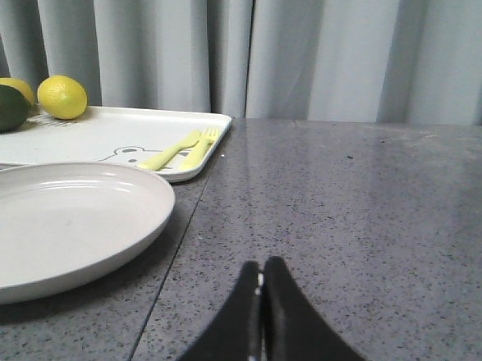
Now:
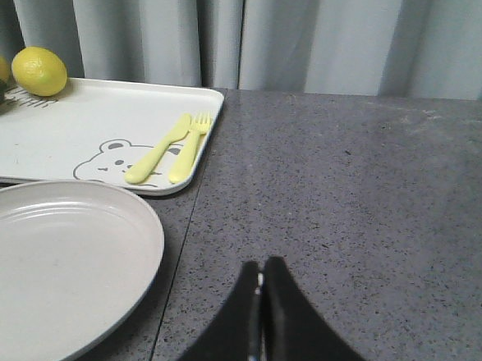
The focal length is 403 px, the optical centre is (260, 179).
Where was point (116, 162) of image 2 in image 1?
[129, 161]
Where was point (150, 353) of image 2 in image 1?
[159, 287]
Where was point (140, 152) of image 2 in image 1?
[152, 154]
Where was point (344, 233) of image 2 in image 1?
[349, 209]
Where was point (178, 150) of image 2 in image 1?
[187, 153]
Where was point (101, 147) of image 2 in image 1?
[116, 151]
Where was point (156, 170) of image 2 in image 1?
[167, 165]
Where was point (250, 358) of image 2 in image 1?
on the gripper
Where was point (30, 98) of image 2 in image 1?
[51, 121]
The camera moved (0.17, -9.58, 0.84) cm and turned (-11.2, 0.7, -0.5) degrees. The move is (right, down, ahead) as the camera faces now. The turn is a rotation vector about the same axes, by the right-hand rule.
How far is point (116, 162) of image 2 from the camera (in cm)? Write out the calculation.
Same point in image 1: (129, 161)
Lens distortion: small
Without the rotation = (129, 161) rotated by (11.2, -0.7, 0.5) degrees = (120, 79)
Disparity in y = 79 − 162 = -83 px
Pixels from centre = 79 − 179 = -100 px
Depth = (focal length × move down − pixels from centre × move ahead) ÷ disparity = (403 × (-9.58) − (-100) × 0.84) ÷ (-83) = (-3860.74 − (-84)) ÷ (-83) = -3776.74 ÷ (-83) = 45.5 cm
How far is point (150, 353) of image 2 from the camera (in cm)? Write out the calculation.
Same point in image 1: (159, 287)
Lens distortion: small
Without the rotation = (159, 287) rotated by (11.2, -0.7, 0.5) degrees = (156, 205)
Disparity in y = 205 − 353 = -148 px
Pixels from centre = 205 − 179 = 26 px
Depth = (focal length × move down − pixels from centre × move ahead) ÷ disparity = (403 × (-9.58) − 26 × 0.84) ÷ (-148) = (-3860.74 − 21.84) ÷ (-148) = -3882.58 ÷ (-148) = 26.2 cm
